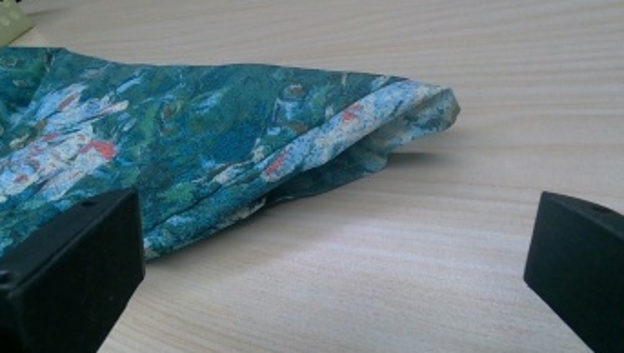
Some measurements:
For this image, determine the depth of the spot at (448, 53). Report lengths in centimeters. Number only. 19.6
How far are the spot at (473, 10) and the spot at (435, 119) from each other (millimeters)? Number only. 111
